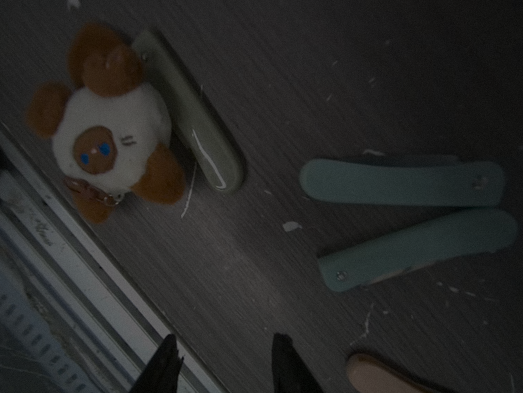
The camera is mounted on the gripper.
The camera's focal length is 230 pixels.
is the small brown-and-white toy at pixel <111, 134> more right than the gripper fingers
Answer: Nope.
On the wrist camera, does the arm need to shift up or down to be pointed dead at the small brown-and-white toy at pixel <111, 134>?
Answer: Up.
